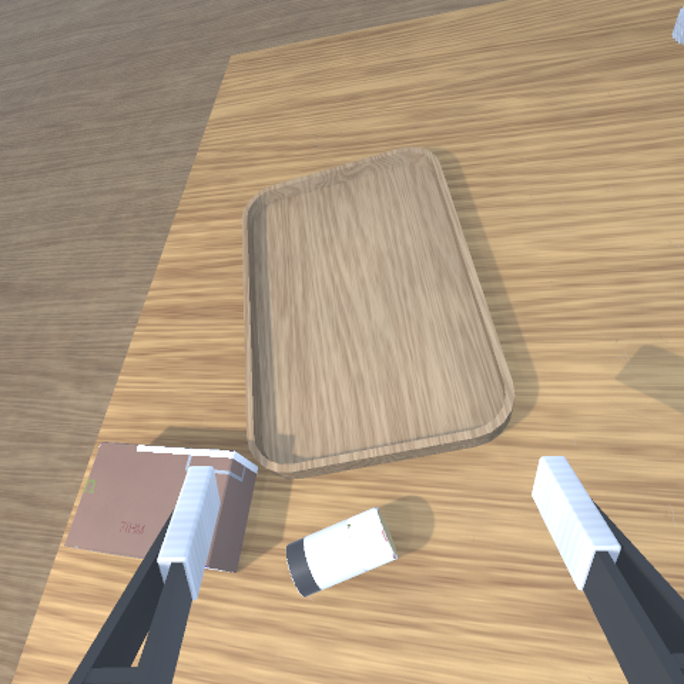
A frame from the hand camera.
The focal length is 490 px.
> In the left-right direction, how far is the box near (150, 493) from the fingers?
left: 10.8 cm
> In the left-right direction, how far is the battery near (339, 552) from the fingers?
left: 0.7 cm
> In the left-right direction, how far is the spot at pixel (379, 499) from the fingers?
right: 1.6 cm
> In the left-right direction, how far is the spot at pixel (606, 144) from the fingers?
right: 18.3 cm
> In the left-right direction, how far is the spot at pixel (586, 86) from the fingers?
right: 18.6 cm
